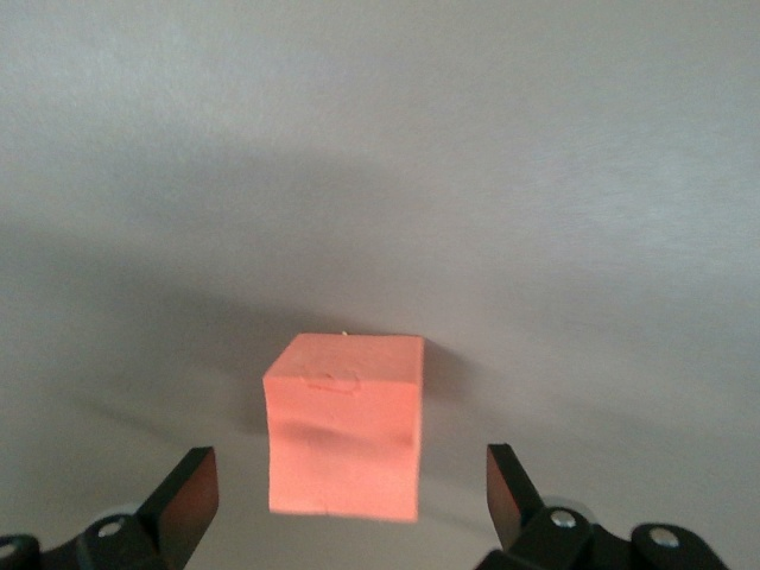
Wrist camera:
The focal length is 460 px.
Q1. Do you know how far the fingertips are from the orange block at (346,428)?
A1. That's about 15 millimetres.

